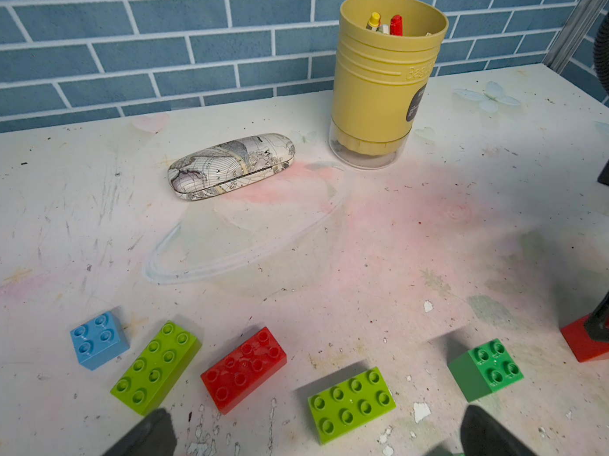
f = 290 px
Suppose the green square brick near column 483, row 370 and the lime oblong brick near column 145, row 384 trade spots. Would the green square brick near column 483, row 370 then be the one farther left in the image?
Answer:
yes
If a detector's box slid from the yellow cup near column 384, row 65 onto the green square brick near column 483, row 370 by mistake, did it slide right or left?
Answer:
right
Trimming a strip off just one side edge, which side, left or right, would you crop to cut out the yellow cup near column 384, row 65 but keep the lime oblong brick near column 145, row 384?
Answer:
right
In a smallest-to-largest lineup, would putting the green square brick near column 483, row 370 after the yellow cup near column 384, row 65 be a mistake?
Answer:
yes
